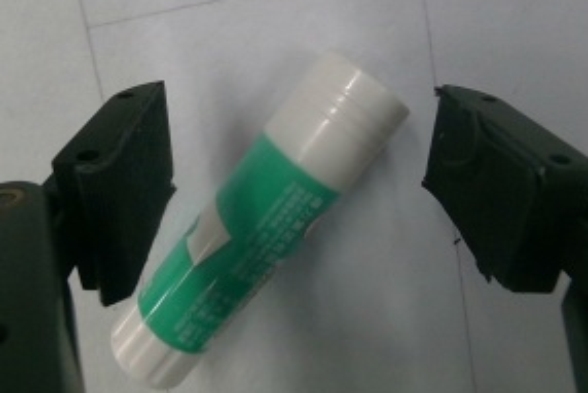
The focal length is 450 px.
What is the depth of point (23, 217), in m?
0.07
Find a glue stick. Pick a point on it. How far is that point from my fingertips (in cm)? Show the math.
Where the fingertips would meet: at (291, 139), depth ≈ 10.8 cm
Glue stick: at (329, 128), depth ≈ 10.2 cm
Forward = object depth − fingertip depth = 10.2 − 10.8 = -0.6 cm
Right of the fingertips ≈ 0.9 cm
Down from the fingertips ≈ -0.2 cm
Straight-line distance = √(forward² + right² + down²) = √((-0.6)² + 0.9² + (-0.2)²) = 1.1 cm
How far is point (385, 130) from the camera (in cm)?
10.6
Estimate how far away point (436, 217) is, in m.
0.13
